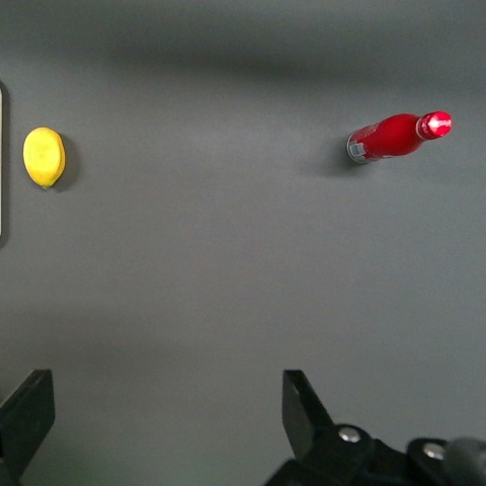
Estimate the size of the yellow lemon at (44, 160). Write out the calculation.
True size ≈ 8.6 cm
Endpoints: (44, 128), (44, 187)
Apparent size = 187 - 128 = 59 px
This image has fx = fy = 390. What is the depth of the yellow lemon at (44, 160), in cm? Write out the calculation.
Depth = focal length × true size / apparent size = 390 × 8.6 / 59 = 56.8 cm
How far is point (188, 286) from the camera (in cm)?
62.6
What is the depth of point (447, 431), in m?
0.66
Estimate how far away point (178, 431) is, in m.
0.65
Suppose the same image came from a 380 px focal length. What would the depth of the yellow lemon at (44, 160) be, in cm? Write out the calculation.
Depth = focal length × true size / apparent size = 380 × 8.6 / 59 = 55.4 cm
